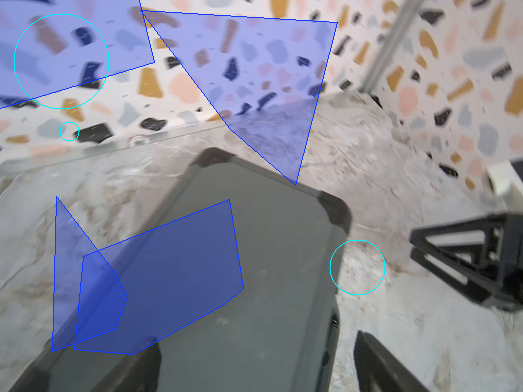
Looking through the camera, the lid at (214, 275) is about 25.1 cm away.
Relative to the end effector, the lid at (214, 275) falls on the left.
